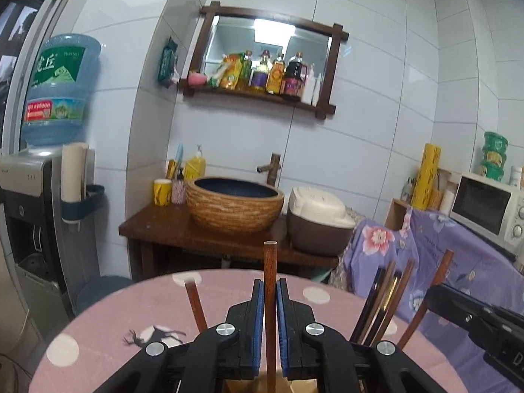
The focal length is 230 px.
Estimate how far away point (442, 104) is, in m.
0.952
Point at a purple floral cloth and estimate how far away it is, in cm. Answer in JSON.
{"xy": [456, 260], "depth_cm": 68.8}
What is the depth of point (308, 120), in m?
1.037
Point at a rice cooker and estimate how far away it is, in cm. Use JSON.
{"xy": [318, 219], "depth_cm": 69.7}
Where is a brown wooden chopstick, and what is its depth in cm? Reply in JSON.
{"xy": [270, 275], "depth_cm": 11.6}
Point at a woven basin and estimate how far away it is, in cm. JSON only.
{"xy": [234, 205], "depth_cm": 71.7}
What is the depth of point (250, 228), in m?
0.787
